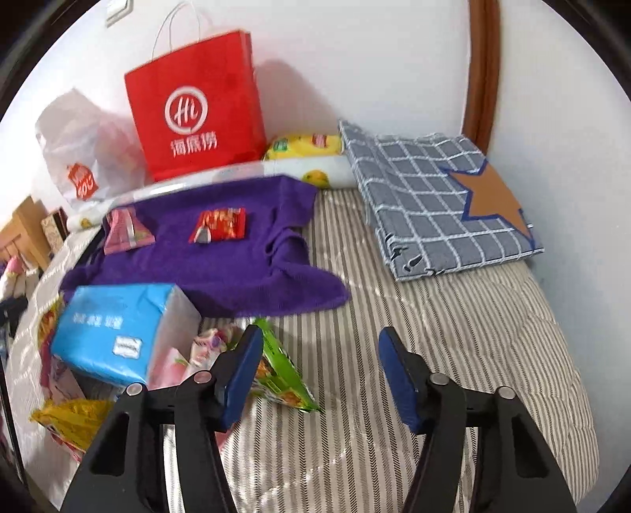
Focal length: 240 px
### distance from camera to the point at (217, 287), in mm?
187

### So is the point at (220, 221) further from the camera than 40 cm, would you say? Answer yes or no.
No

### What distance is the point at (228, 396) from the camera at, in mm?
68

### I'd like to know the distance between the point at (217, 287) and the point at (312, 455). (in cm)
14.9

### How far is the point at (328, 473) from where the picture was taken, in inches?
4.8

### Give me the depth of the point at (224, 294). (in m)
0.191

